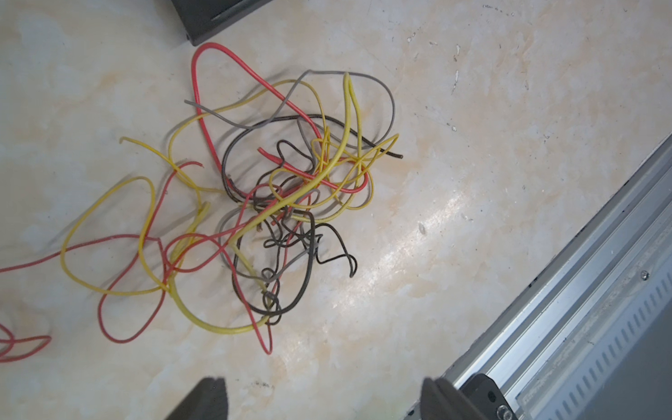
Pick the farther one: the spot at (556, 264) or the spot at (238, 148). Answer: The spot at (556, 264)
From this vantage point, how far off is the spot at (155, 185)? Answer: 19.5 cm
Checking: how far is the spot at (110, 384) from my camera right now? Answer: 18.6 cm
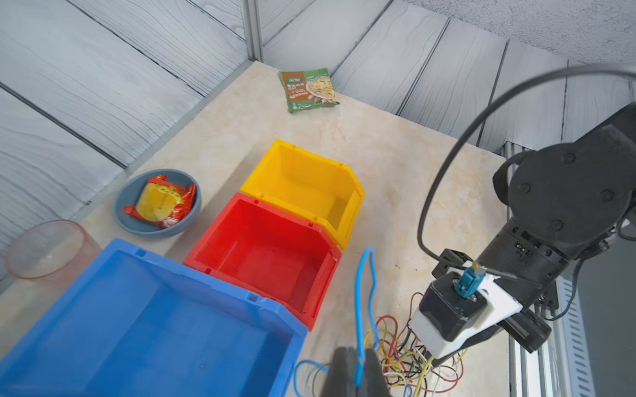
Pick the farther one: the spot at (287, 368) or the spot at (118, 180). Answer: The spot at (118, 180)
From this vantage point, how far off is the spot at (276, 174)? Answer: 48.5 cm
Checking: how far is the spot at (248, 296) from my camera right now? Answer: 29.5 cm
